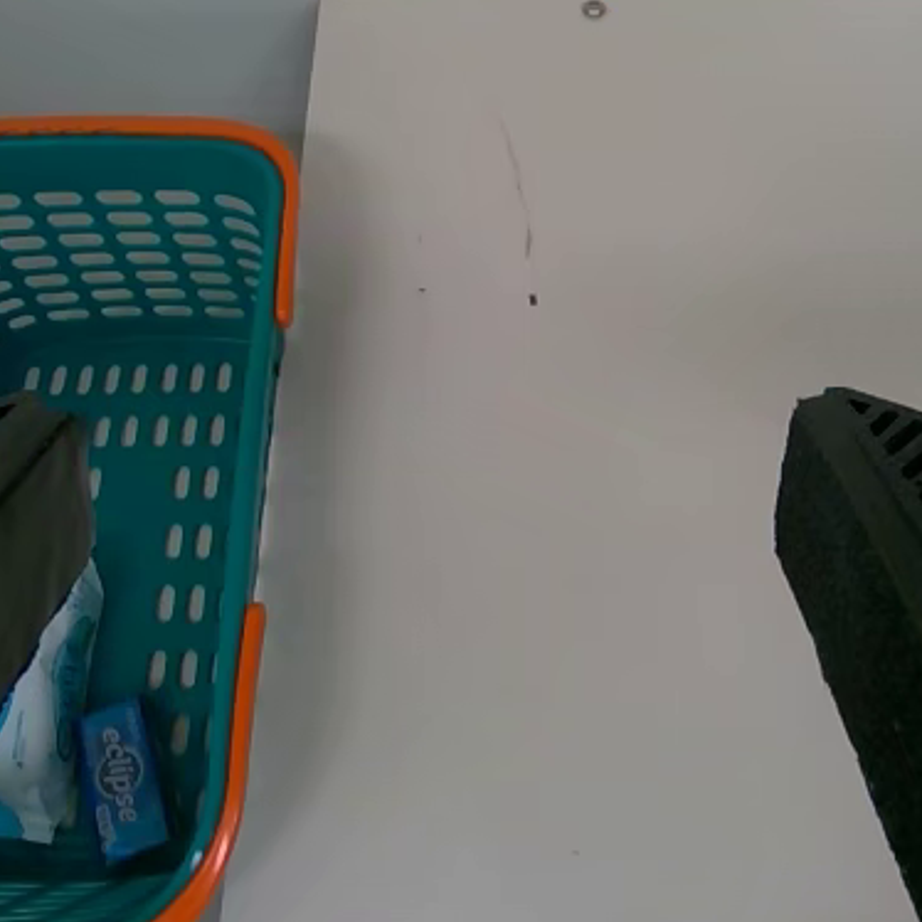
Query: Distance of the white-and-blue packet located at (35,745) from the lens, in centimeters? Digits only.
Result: 48.6
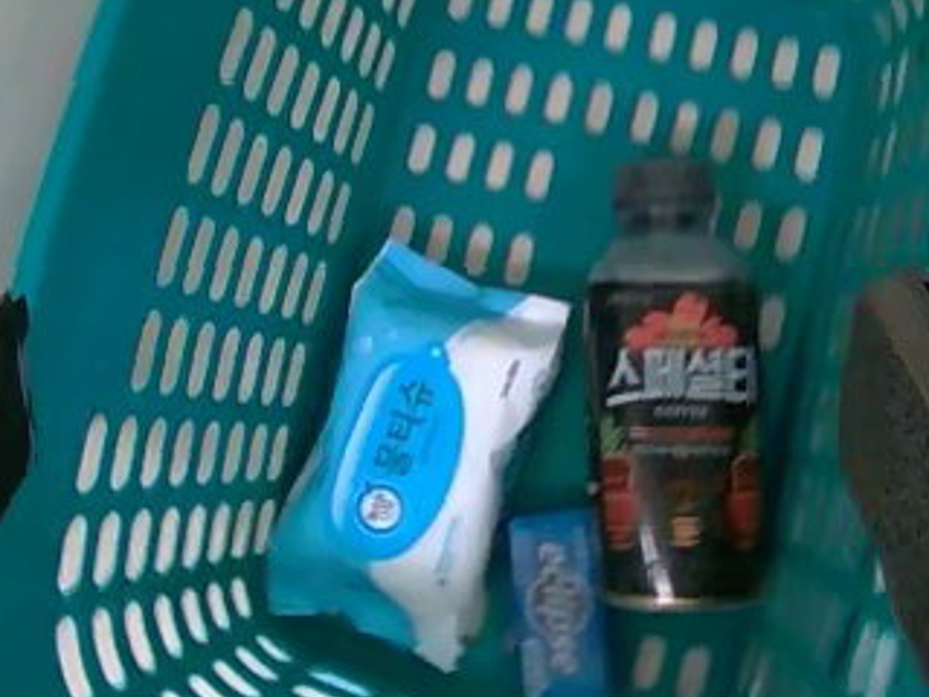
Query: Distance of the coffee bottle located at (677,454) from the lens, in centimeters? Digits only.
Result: 40.2
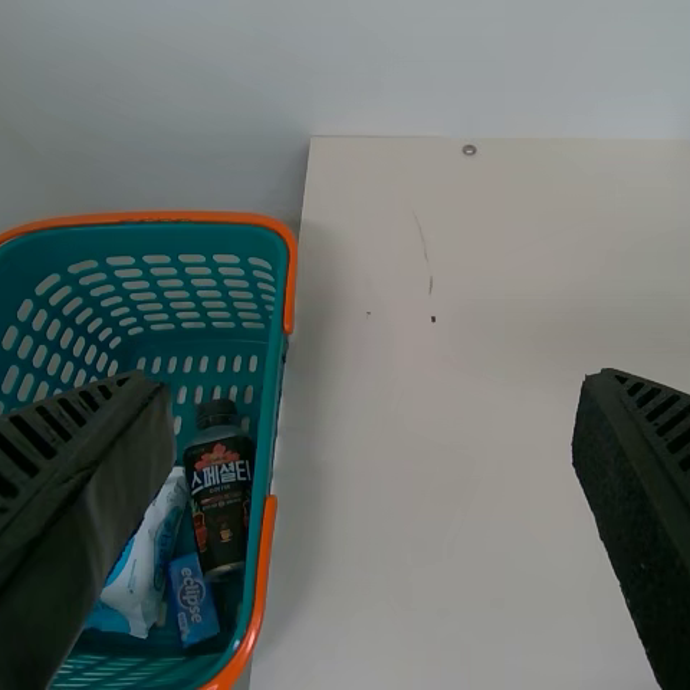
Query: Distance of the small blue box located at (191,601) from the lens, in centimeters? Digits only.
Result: 50.1
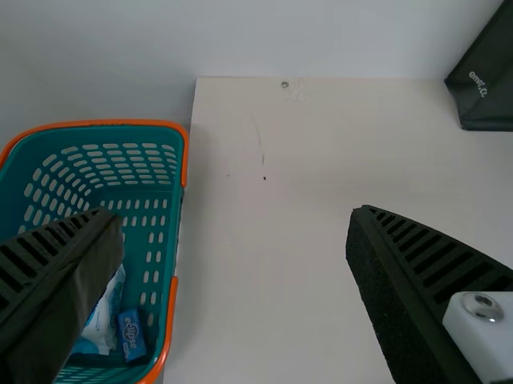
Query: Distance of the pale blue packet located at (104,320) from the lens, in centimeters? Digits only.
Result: 48.9
